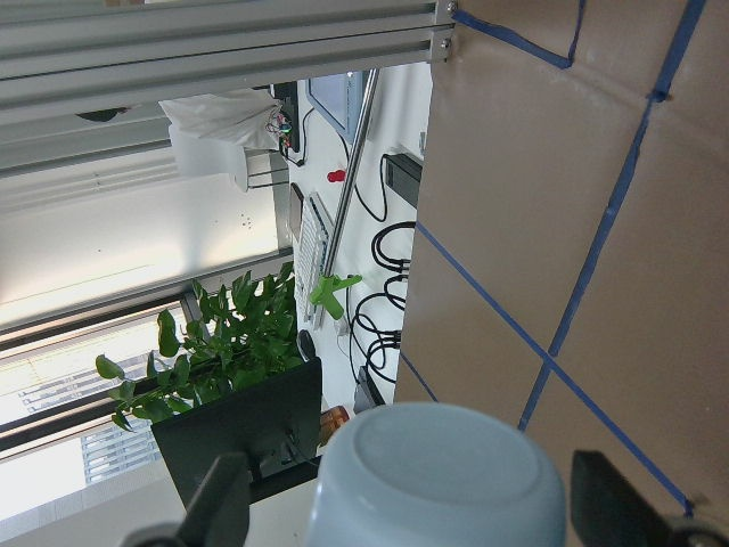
Input: The spot at pixel column 694, row 427 is how far from the camera (cm)? Round it.
Output: about 37 cm
Input: Report the depth value at the spot at pixel column 678, row 185. Report lengths in cm. Round it.
Output: about 33 cm
Input: The spot at pixel column 301, row 324 is how far from the camera (cm)? Round it.
Output: about 164 cm
Input: Would you say the spot at pixel column 696, row 293 or the spot at pixel column 566, row 233 is farther from the camera?
Output: the spot at pixel column 566, row 233
Input: The spot at pixel column 358, row 27 is it farther from camera than the spot at pixel column 320, row 351? Reply YES or NO.
Output: NO
